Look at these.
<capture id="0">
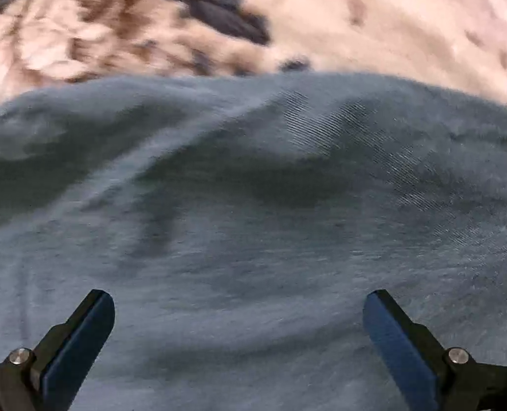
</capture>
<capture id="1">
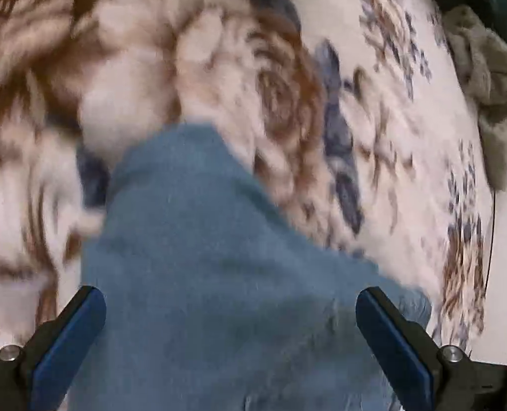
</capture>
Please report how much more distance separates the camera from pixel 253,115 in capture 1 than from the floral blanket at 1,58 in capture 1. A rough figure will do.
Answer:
8 centimetres
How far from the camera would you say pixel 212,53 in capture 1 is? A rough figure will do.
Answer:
16 centimetres
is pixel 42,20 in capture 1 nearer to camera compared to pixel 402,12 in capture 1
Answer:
yes
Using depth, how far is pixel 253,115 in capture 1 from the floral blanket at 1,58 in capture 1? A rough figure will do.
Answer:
14 centimetres
